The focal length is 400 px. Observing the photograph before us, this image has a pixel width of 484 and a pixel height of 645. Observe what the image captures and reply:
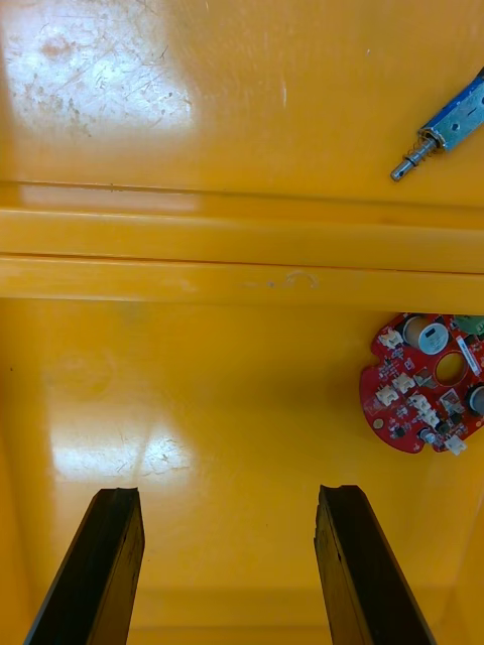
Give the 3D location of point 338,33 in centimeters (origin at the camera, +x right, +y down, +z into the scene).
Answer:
(4.6, -12.1, 16.9)

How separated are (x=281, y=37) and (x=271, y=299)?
0.12 meters

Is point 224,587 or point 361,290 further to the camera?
point 224,587

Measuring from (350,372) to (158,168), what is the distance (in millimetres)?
147

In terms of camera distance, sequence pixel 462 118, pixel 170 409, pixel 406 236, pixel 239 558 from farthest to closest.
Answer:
pixel 239 558
pixel 170 409
pixel 462 118
pixel 406 236

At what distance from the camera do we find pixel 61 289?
0.451 ft

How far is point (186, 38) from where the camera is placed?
0.552 feet

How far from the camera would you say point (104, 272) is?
0.447 ft

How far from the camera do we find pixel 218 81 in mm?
174

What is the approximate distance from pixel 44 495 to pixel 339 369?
0.645ft

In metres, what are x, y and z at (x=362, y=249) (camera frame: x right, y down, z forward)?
(0.045, -0.022, 0.136)

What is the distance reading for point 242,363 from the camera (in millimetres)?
219

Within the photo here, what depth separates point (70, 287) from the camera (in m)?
0.14

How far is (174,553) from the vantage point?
0.867 ft

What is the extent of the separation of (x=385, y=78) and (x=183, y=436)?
21.2 cm

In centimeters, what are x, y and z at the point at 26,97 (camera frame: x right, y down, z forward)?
(-9.1, -9.6, 17.3)

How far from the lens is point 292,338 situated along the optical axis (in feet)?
0.70

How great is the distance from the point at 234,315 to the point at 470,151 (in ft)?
0.46

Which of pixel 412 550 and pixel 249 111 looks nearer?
pixel 249 111

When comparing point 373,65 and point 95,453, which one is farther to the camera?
point 95,453

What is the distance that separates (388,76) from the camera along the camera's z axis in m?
0.18

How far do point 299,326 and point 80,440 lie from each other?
14.5 cm

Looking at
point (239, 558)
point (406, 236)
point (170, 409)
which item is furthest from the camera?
point (239, 558)
